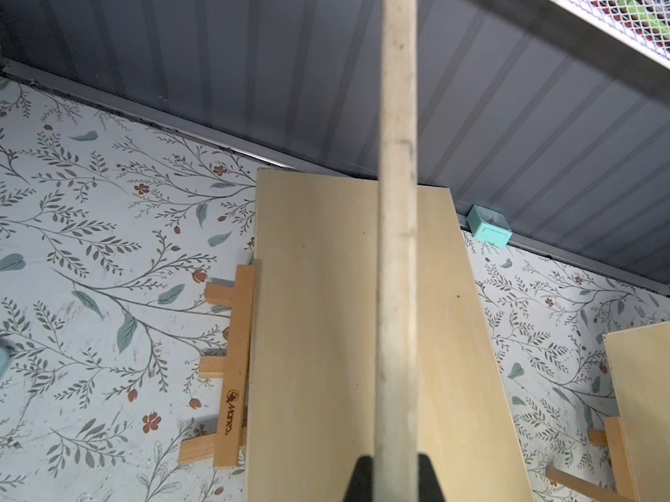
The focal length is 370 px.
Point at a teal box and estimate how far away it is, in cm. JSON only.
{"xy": [487, 224], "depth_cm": 58.5}
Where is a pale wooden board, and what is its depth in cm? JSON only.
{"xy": [315, 228], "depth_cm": 47.5}
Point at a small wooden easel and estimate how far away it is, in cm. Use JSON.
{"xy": [227, 368], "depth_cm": 36.2}
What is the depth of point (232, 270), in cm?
44.7
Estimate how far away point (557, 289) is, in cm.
62.4
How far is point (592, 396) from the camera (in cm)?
55.8
